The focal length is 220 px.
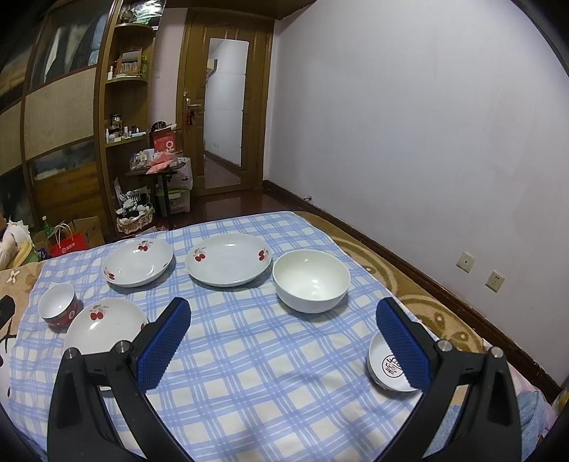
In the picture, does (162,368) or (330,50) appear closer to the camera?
(162,368)

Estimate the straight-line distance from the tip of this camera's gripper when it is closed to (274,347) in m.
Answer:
0.211

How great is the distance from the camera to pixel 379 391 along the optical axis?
231mm

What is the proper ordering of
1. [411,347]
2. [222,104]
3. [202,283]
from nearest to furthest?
1. [411,347]
2. [202,283]
3. [222,104]

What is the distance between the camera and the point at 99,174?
1.017 meters

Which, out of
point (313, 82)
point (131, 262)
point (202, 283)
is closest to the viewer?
point (202, 283)

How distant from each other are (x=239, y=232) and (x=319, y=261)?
262 mm

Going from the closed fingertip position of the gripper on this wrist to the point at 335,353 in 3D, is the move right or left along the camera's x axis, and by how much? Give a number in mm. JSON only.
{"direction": "right", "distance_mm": 77}

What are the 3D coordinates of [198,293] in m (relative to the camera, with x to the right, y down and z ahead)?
(-0.160, 0.107, 0.380)

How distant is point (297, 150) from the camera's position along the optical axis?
187.3cm

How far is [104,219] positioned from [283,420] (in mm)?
1622

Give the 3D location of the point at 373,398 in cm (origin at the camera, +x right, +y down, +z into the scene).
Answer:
(12.5, 22.7, 22.5)

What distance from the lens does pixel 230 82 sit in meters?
1.739

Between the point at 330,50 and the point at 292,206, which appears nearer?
the point at 330,50

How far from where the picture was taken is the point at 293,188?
6.722ft

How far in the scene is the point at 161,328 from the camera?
0.073 m

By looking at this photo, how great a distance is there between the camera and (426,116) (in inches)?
33.92

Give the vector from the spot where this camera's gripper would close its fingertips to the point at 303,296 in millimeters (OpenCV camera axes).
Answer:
(37, 79, 276)

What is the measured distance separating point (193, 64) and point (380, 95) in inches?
64.38

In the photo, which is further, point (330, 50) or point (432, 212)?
point (330, 50)

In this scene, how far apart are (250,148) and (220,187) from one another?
52.1 centimetres

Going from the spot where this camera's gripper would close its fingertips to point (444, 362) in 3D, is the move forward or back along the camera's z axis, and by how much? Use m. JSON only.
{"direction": "back", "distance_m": 0.079}

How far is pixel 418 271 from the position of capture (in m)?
1.090

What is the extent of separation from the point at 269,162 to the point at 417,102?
5.574 feet

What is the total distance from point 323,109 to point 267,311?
161.2cm

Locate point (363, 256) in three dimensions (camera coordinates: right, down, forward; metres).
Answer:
(0.209, 0.054, 0.551)

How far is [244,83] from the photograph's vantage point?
1.800 metres
